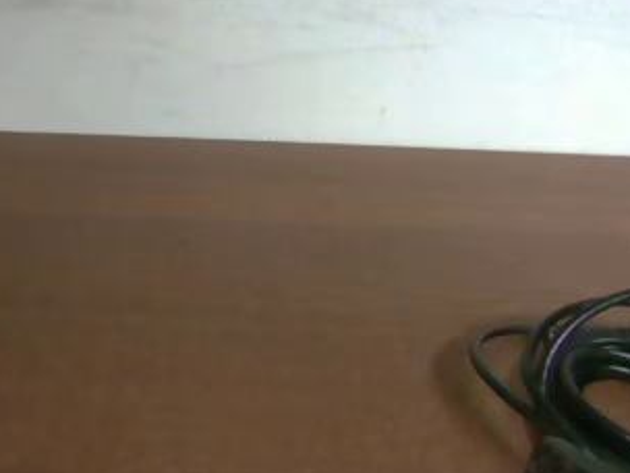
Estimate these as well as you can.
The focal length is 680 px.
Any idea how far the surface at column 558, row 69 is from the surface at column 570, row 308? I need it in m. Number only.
0.281
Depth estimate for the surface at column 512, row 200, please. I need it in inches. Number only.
22.4
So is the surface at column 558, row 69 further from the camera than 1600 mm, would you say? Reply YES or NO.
NO
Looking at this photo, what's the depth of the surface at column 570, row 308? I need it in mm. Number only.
427
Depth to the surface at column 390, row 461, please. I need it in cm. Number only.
32.1
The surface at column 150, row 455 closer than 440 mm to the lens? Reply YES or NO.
YES
